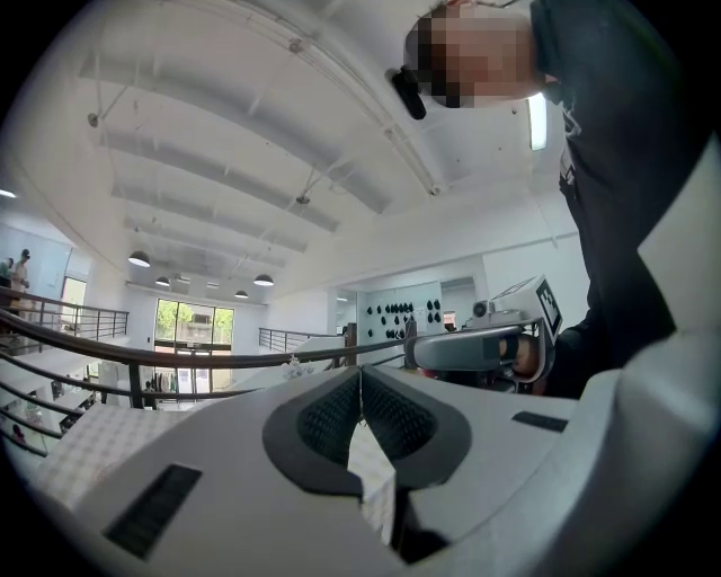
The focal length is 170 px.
Kindly provide the distance between the surface at (270, 135) and the surface at (354, 175).
About 1.46m.

Report the depth value at the surface at (354, 175).
The depth is 2.66m.

Estimate the distance from the camera to the surface at (270, 135).
It's roughly 1.72m from the lens.

For this image, determine the depth of the surface at (248, 188).
The surface at (248, 188) sits about 2.73m away.

Is distance camera to the surface at (456, 149) smaller than 4m? Write 1 for yes and 0 for no.
1

